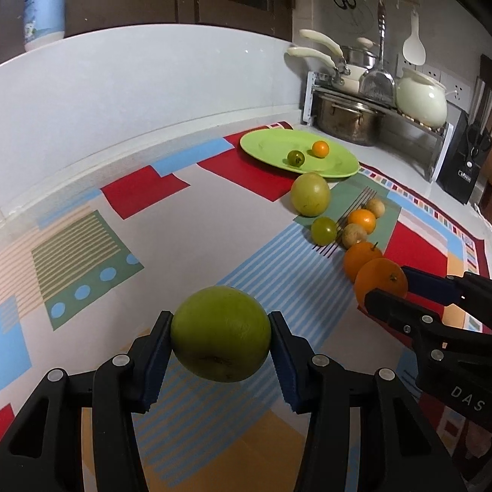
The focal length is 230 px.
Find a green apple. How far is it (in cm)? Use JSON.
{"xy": [220, 333], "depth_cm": 9.1}
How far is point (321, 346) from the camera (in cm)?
15.4
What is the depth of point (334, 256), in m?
0.216
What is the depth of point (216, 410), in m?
0.126
